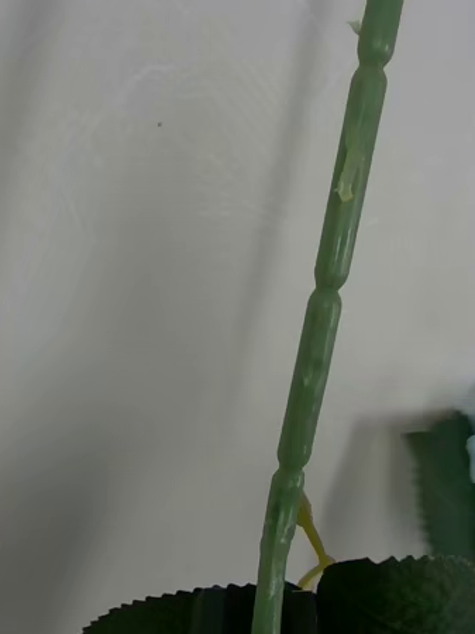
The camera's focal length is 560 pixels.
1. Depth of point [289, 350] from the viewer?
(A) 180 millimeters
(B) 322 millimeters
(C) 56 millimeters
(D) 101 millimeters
A
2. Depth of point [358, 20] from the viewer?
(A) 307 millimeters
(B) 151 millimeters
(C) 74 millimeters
B
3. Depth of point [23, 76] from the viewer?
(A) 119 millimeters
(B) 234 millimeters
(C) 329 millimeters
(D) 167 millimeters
A
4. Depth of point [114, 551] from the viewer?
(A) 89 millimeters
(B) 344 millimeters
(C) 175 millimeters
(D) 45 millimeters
C
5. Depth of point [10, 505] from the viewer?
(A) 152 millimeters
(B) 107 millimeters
A
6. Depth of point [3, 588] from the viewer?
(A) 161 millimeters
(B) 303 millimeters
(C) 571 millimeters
A
